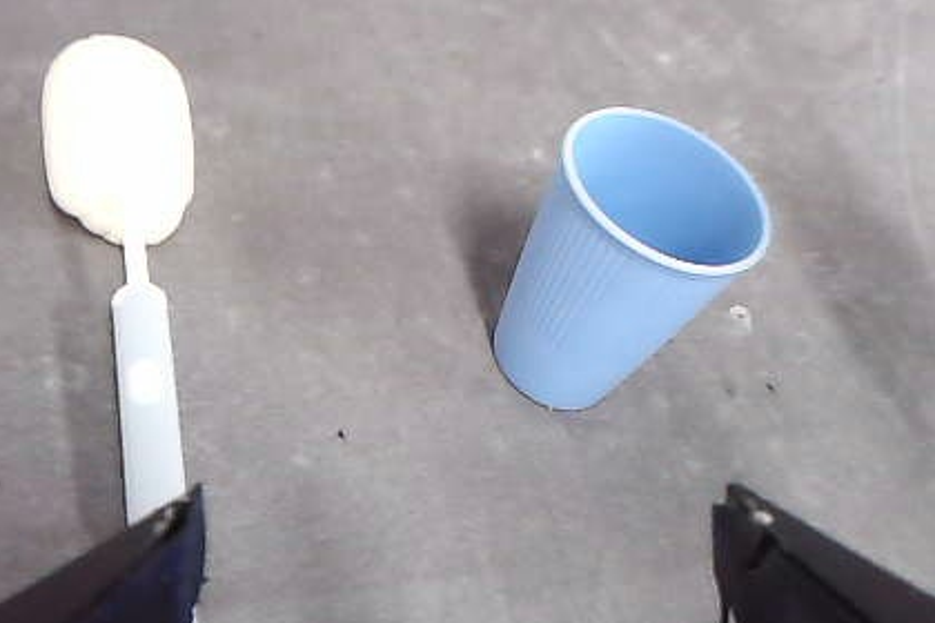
Question: Slicing the image top to bottom at a point between the brush handle near 150,434 and the blue ribbed cup near 651,219, would the blue ribbed cup near 651,219 be in the right or left half?
Answer: right

Question: Which half of the picture (left or right) would you mask so that the blue ribbed cup near 651,219 disappears?
Answer: right

Question: After mirroring the image top-to-bottom, on which side of the gripper, right or left, would the brush handle near 150,434 sit?
Answer: left

